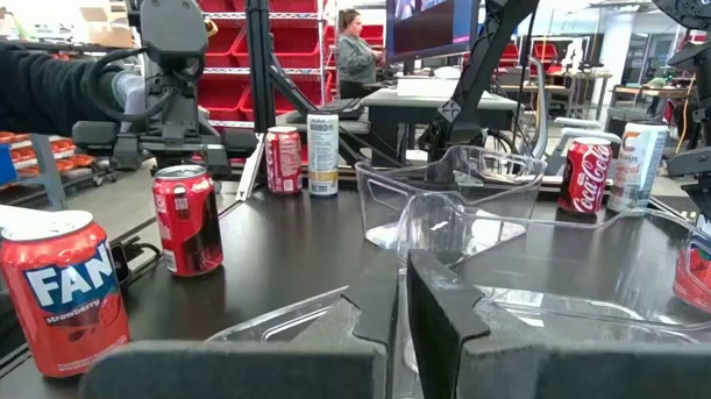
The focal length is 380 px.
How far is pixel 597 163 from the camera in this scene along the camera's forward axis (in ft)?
2.004

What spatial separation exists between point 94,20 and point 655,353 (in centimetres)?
441.7

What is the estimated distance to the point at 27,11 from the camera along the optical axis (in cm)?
310.8

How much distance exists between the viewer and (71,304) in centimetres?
29.2

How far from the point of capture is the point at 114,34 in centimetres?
333.3

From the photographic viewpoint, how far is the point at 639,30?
13.337ft

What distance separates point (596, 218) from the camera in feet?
2.093

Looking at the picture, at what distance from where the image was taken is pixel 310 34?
2.644 meters

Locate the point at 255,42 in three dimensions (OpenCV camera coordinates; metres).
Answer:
(-0.192, -0.302, 0.730)

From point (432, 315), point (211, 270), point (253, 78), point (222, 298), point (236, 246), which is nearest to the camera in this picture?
point (432, 315)

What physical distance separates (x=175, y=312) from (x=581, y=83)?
5034 mm

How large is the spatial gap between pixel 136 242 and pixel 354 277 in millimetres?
305

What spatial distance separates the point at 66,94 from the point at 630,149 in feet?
2.617

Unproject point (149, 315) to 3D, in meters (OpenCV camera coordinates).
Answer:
(-0.215, 0.122, 0.398)

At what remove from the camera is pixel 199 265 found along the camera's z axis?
46.4 centimetres

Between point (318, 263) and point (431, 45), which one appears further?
point (431, 45)

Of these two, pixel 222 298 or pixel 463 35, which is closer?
pixel 222 298

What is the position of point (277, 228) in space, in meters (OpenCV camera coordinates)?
(-0.125, 0.047, 0.611)

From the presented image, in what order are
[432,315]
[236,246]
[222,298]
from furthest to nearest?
[236,246], [222,298], [432,315]

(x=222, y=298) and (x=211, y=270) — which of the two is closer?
(x=222, y=298)

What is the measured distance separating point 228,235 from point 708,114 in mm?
607

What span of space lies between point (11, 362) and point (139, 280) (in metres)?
0.139

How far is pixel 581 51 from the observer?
4.244m
